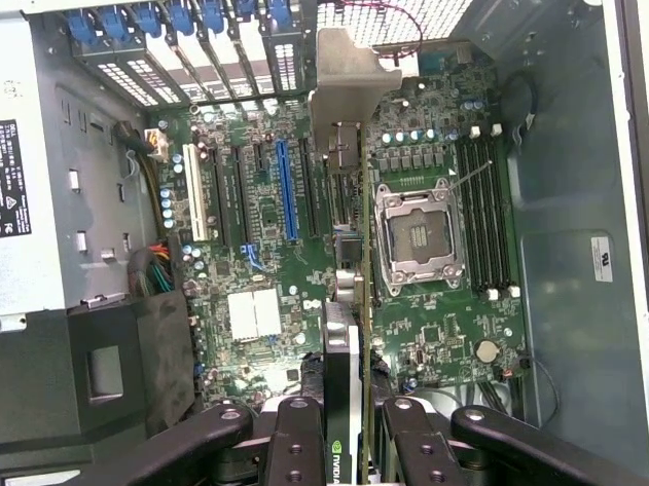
Between the spot at (237, 257) and the spot at (77, 353), the one that lies farther from the camera is the spot at (237, 257).
The distance from the camera to the spot at (398, 281) comes out to 37 cm.
How much farther the spot at (331, 212) is than the spot at (588, 327) from the camera: 9 cm.
As the crow flies, the spot at (77, 353) to the spot at (398, 281) is 26 cm.
The Euclidean distance from the spot at (602, 274) to the spot at (520, 159) measures 13 cm.
